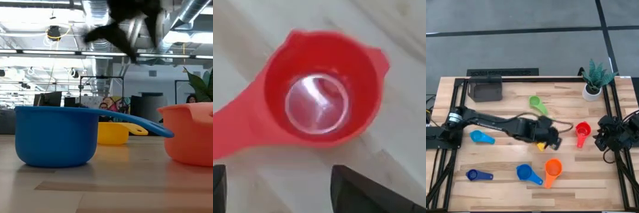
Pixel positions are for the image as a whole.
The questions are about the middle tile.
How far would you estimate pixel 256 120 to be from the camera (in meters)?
0.20

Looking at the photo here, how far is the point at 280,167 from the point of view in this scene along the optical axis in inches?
9.38

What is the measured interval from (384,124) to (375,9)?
99mm

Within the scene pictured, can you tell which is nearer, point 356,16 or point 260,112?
point 260,112

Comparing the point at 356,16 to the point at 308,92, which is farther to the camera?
the point at 356,16

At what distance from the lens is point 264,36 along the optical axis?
265 millimetres

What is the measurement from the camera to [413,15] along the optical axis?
0.902 ft

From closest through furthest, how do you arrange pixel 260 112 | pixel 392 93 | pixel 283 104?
1. pixel 260 112
2. pixel 283 104
3. pixel 392 93

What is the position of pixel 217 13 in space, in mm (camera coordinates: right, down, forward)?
(-93, -86, 268)

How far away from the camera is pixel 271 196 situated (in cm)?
23.3

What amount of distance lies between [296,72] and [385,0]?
0.10 metres

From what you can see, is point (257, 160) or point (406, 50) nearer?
point (257, 160)

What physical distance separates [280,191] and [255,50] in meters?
0.12

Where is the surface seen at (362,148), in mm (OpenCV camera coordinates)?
(33, 33, 246)

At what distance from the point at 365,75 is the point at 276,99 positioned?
0.07m

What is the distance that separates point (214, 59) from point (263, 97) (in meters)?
0.09

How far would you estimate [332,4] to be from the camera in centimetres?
27.5

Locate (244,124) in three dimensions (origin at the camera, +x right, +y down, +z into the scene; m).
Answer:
(-0.052, 0.012, 0.200)

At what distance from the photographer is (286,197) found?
23.3 cm

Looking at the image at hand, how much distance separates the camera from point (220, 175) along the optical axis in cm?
9.0

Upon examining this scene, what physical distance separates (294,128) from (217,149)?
6.2 cm

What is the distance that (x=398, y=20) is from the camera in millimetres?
273

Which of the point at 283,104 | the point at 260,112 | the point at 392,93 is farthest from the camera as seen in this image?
the point at 392,93
